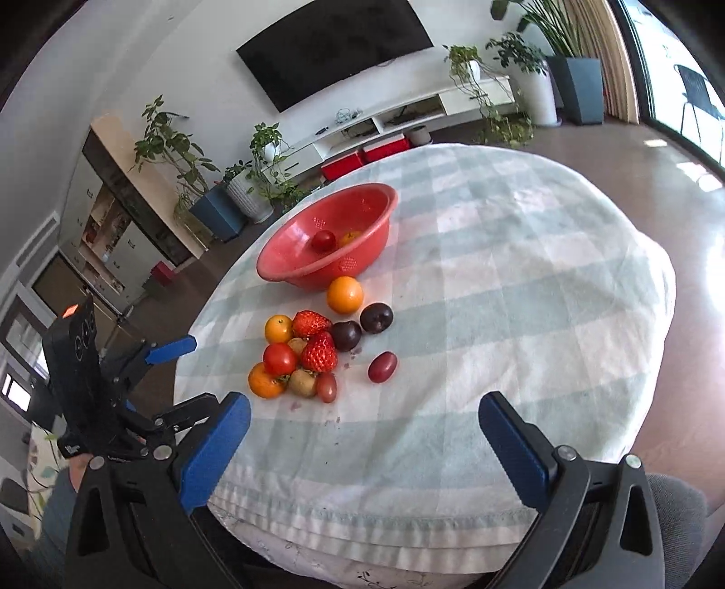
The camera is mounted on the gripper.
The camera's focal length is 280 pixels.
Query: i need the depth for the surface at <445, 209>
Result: It's roughly 33.5 centimetres from the lens.
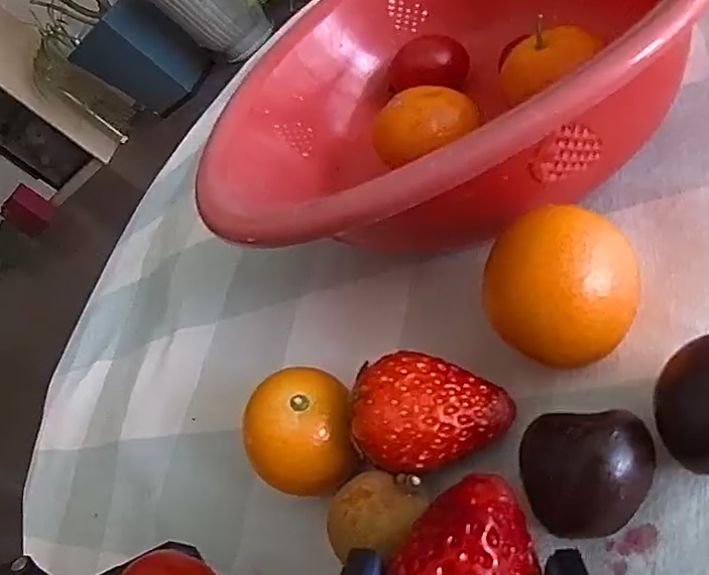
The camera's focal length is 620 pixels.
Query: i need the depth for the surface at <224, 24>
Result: It's roughly 214.3 centimetres from the lens.
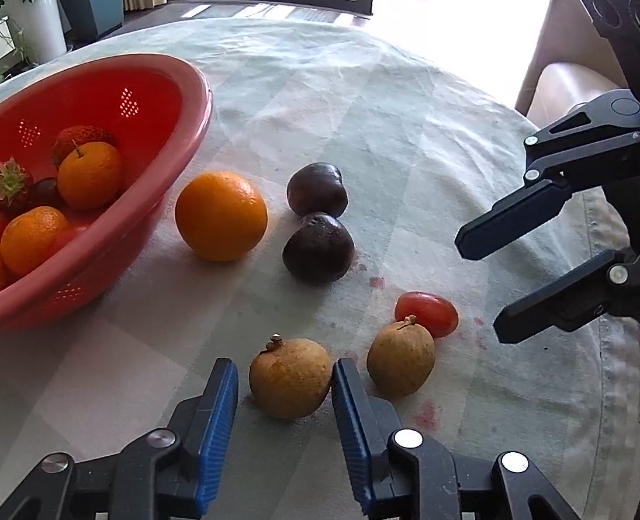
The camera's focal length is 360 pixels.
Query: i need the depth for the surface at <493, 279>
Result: It's roughly 16.6 centimetres from the lens.
